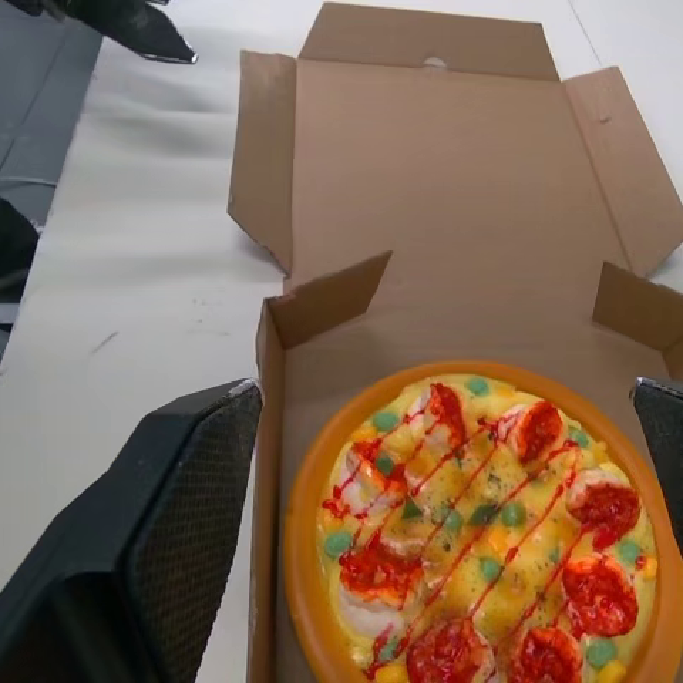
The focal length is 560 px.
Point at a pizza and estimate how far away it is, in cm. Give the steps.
Position in the image: (487, 548)
Edge pixels: (319, 528), (650, 528)
Size in pixels = 650 - 319 = 331 px
Real size: about 13.6 cm
Depth = focal length * real size / size in pixels = 560 * 13.6 / 331 = 23.0 cm
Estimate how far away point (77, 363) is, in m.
0.26
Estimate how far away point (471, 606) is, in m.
0.21
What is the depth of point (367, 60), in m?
0.41
